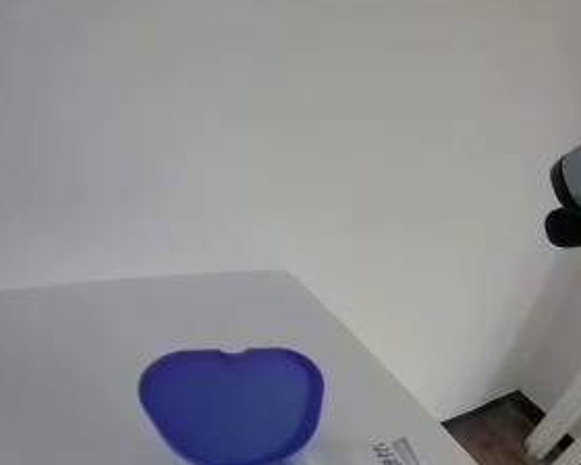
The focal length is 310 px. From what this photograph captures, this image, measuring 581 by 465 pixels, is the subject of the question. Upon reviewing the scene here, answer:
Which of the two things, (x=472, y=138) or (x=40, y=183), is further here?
(x=472, y=138)

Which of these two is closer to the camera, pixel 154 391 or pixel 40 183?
pixel 154 391

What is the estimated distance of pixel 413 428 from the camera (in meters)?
0.21

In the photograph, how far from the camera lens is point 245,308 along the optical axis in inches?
14.82

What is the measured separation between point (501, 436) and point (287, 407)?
1.44 meters

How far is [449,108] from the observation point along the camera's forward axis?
562 millimetres

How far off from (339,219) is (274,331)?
260 mm

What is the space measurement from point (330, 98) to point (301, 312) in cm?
31.2

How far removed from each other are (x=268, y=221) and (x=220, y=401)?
352mm

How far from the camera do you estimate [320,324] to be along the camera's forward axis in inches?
14.21

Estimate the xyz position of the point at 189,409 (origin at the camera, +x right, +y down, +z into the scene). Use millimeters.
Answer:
(-54, 89, 139)

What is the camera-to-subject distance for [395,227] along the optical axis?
0.59 meters

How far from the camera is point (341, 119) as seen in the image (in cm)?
48.9

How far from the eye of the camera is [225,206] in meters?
0.45

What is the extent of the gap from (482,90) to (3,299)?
855 millimetres

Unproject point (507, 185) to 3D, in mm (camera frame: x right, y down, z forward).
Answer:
(511, -143, 698)

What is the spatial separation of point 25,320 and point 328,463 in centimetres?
36.0

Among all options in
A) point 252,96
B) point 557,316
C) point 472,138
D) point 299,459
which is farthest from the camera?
point 557,316

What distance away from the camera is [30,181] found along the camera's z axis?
33.6cm

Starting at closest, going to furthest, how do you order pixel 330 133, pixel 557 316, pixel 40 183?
1. pixel 40 183
2. pixel 330 133
3. pixel 557 316

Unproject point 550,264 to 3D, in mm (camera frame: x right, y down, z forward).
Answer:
(897, 45, 919)

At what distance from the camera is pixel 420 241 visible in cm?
63.2

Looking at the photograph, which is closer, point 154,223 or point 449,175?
point 154,223
